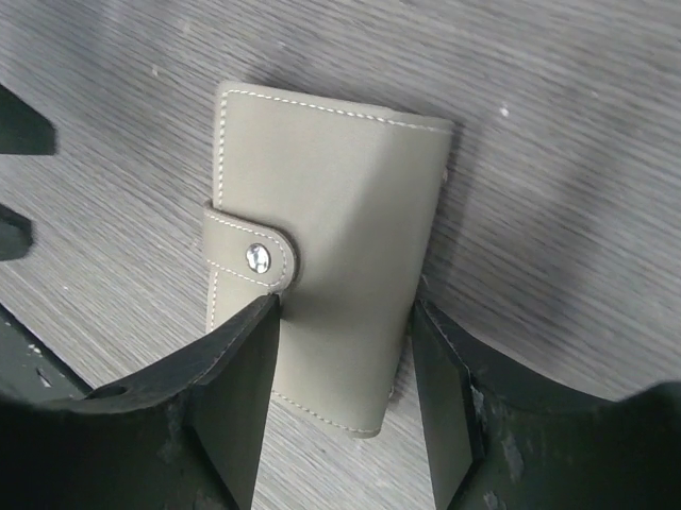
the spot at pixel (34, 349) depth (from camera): 10.7 inches
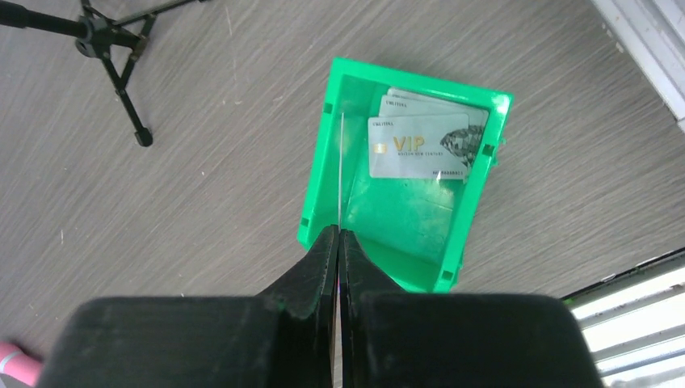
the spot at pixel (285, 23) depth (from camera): 13.0 inches
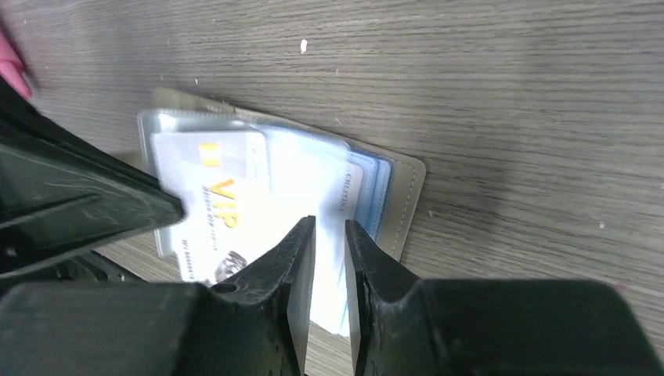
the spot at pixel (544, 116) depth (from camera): 4.4 inches
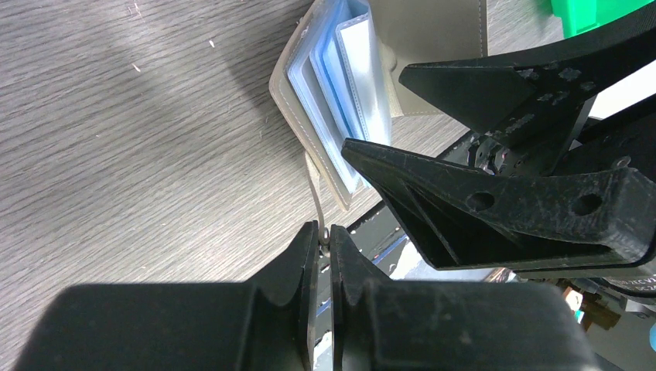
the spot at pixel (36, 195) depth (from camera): 5.3 inches
